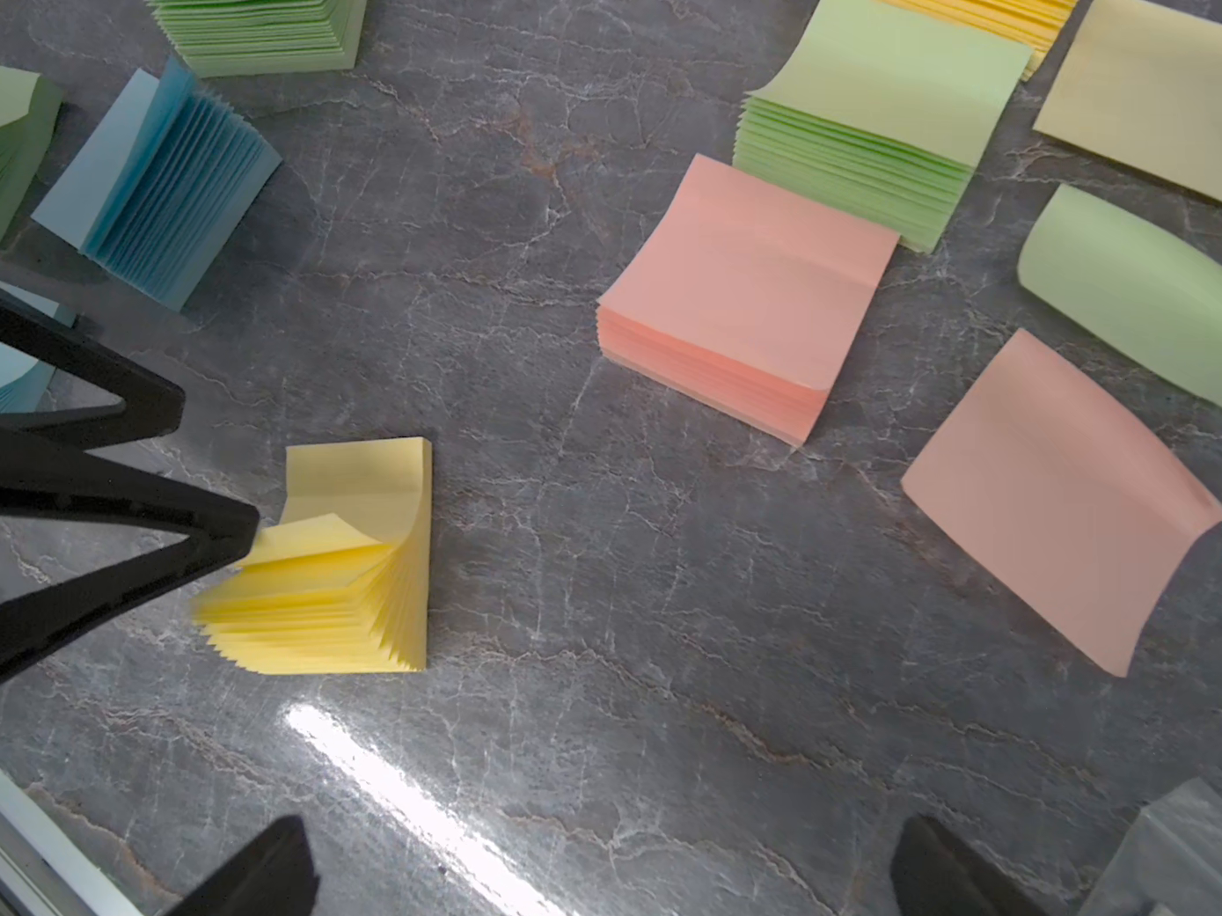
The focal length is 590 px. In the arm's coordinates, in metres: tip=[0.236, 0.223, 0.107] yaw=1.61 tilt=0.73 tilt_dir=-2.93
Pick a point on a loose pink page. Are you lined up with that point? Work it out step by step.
Loose pink page: pixel (1057, 492)
Going straight down, the gripper lands at: (649, 765)
Gap right in the picture: about 0.128 m
Gap up in the picture: about 0.078 m
Picture right, in the arm's axes = (cos(yaw), sin(yaw)) = (cos(1.61), sin(1.61)) = (-0.039, 0.999)
Picture up, in the arm's axes = (-sin(yaw), cos(yaw)) = (-0.999, -0.039)
Move = gap right * picture right + gap up * picture up = 0.128 * (-0.039, 0.999) + 0.078 * (-0.999, -0.039) = (-0.083, 0.125) m
Goal = tip + move = (0.236, 0.223) + (-0.083, 0.125) = (0.153, 0.348) m
Length of the move = sqrt((-0.083)^2 + 0.125^2) = 0.150 m
Lined up (within 0.02 m)? 0.150 >= 0.02, so no
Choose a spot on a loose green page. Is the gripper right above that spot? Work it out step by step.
Loose green page: pixel (1139, 302)
Going straight down, the gripper lands at: (649, 765)
Gap right in the picture: about 0.163 m
Gap up in the picture: about 0.138 m
Picture right, in the arm's axes = (cos(yaw), sin(yaw)) = (cos(1.61), sin(1.61)) = (-0.039, 0.999)
Picture up, in the arm's axes = (-sin(yaw), cos(yaw)) = (-0.999, -0.039)
Move = gap right * picture right + gap up * picture up = 0.163 * (-0.039, 0.999) + 0.138 * (-0.999, -0.039) = (-0.144, 0.157) m
Goal = tip + move = (0.236, 0.223) + (-0.144, 0.157) = (0.092, 0.380) m
Length of the move = sqrt((-0.144)^2 + 0.157^2) = 0.213 m
Lined up (within 0.02 m)? 0.213 >= 0.02, so no
